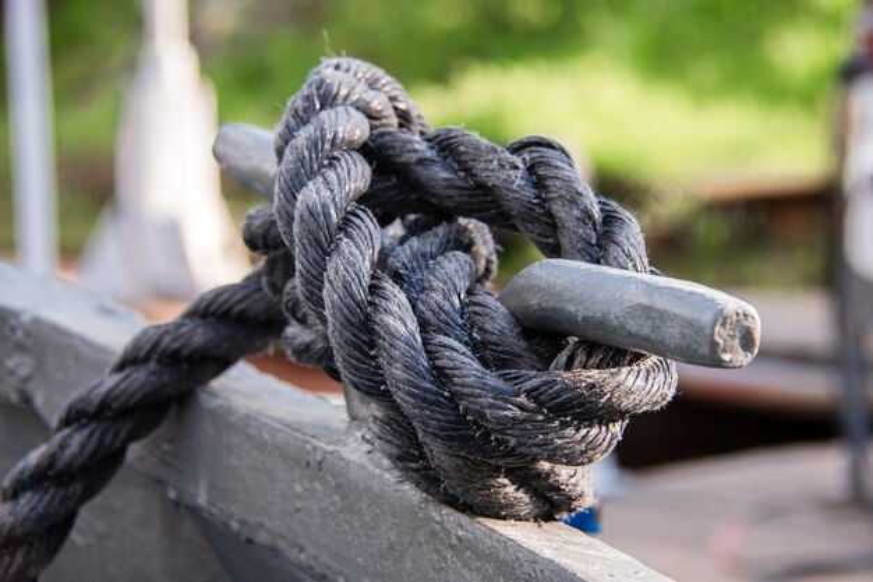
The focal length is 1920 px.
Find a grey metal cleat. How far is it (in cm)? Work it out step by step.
Position in the image: (576, 286)
Endpoints: (212, 148), (752, 353)
Size in pixels = √((752 - 212)² + (353 - 148)²) = 578 px
Actual size ≈ 25.0 cm
Distance = focal length · actual size / size in pixels = 1920 · 25.0 / 578 = 83.0 cm
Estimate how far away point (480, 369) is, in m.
0.870
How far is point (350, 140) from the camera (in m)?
0.968
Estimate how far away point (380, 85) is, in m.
1.016
